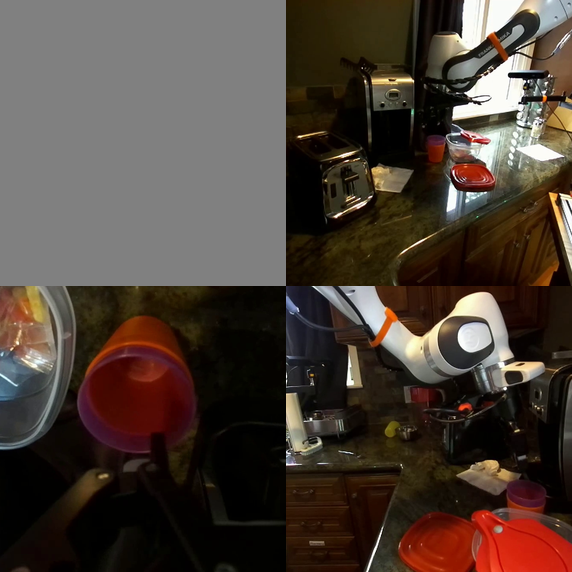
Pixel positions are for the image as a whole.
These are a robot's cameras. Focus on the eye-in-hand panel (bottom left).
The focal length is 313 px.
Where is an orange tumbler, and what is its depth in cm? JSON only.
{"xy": [144, 332], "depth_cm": 21.8}
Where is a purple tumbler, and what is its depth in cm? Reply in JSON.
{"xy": [137, 399], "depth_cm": 26.3}
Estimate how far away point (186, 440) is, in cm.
35.2
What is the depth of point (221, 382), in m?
0.305
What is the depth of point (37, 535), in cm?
8.7
